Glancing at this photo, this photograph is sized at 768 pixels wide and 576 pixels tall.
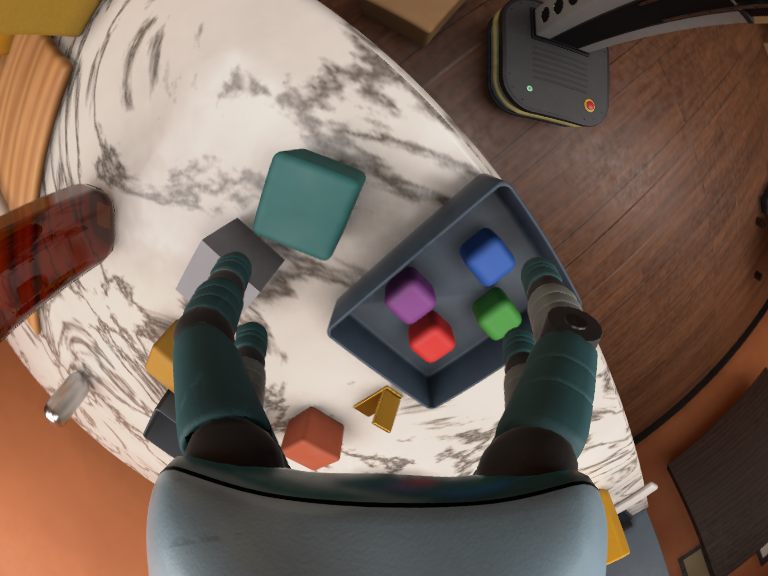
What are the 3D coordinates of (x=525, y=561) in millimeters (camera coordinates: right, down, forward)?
(16, 31, 20)

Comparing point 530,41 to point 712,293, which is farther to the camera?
point 712,293

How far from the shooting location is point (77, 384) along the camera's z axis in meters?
0.356

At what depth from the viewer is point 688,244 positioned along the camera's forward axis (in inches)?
44.41

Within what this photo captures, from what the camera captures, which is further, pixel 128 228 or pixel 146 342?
pixel 146 342

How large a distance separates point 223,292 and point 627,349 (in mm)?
2286

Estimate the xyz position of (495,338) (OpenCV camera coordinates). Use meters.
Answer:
(0.100, 0.045, 0.248)

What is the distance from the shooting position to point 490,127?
0.978 meters

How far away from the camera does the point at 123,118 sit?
0.181 metres

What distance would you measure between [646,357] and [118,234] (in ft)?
8.933

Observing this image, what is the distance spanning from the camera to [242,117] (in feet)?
0.642

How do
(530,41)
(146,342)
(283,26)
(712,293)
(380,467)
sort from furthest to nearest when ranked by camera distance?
(712,293) → (530,41) → (380,467) → (146,342) → (283,26)

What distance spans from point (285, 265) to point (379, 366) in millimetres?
126

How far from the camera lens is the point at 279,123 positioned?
0.200 meters

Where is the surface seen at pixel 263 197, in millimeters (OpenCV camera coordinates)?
(-77, -58, 172)

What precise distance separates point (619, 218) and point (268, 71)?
1582 millimetres

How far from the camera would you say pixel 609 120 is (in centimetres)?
89.4

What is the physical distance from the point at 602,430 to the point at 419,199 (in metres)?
0.546

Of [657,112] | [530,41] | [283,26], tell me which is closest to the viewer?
[283,26]

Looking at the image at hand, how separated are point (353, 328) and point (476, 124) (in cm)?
104.7

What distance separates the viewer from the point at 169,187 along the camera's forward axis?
0.222 meters

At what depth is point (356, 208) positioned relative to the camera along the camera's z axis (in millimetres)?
234

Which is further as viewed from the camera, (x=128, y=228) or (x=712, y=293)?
(x=712, y=293)
